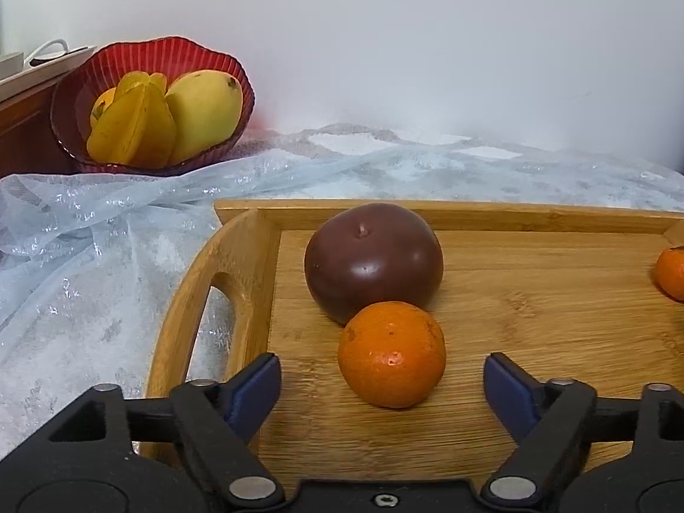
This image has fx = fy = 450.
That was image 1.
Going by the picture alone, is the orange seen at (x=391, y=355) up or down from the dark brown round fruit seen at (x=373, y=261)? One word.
down
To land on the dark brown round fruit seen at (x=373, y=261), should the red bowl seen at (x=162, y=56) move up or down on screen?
down
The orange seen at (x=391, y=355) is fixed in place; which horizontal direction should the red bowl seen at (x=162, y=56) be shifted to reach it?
right
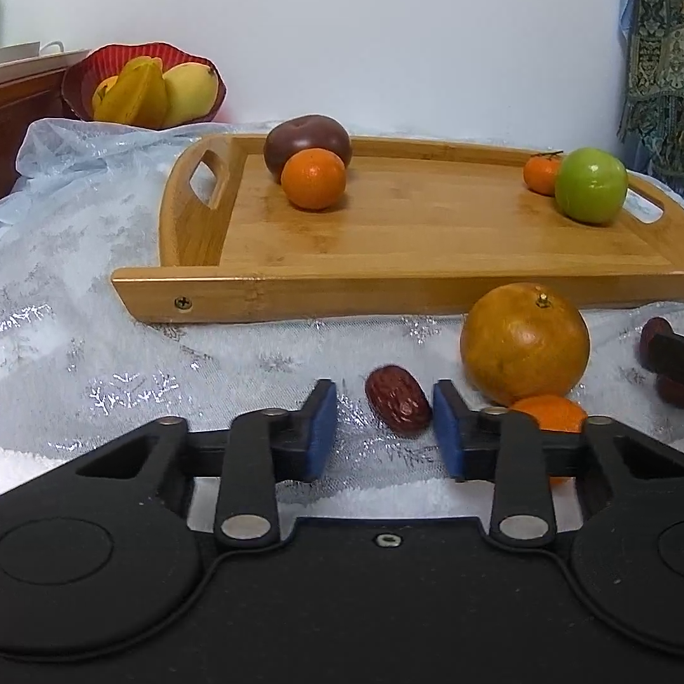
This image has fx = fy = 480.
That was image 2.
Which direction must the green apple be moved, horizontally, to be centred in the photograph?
left
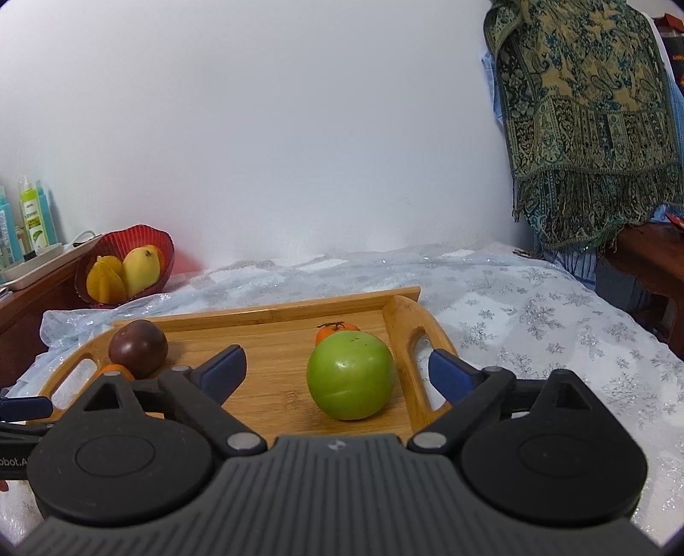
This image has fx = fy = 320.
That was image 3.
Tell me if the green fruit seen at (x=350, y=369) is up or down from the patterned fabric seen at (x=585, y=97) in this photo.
down
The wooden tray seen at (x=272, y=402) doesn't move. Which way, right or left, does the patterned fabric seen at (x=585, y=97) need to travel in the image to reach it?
left
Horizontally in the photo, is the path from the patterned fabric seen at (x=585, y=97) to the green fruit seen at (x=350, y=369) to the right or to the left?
left
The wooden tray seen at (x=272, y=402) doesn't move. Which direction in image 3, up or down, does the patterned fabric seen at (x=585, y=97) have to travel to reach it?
down
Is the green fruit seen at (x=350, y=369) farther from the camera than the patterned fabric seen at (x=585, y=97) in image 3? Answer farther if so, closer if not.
closer
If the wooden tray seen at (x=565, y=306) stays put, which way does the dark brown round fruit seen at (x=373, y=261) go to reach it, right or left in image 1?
right
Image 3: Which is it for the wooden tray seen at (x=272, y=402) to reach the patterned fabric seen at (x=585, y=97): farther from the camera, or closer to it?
farther
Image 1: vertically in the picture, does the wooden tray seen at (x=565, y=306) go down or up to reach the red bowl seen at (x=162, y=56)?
up
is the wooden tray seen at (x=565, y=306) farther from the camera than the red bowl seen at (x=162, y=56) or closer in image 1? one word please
closer
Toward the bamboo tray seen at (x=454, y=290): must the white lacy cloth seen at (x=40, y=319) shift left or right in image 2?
right
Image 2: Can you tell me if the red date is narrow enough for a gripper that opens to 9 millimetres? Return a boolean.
False
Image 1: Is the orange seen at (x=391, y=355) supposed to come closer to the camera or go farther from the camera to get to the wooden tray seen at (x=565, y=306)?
farther
